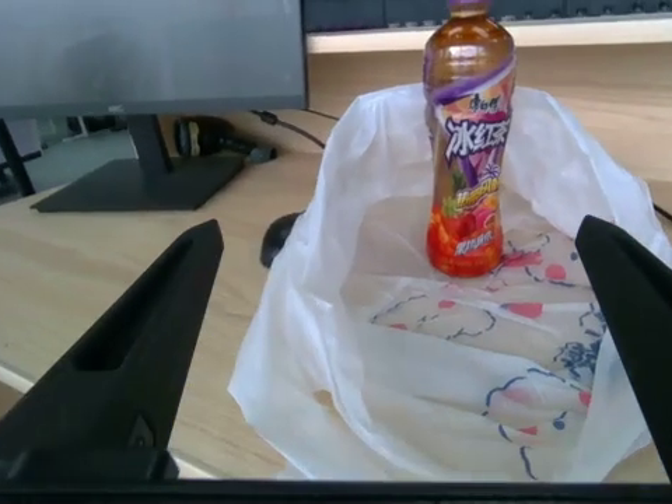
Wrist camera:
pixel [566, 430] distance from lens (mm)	229
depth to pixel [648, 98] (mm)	481
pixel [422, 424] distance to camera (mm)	238
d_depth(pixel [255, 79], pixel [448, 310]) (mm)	214
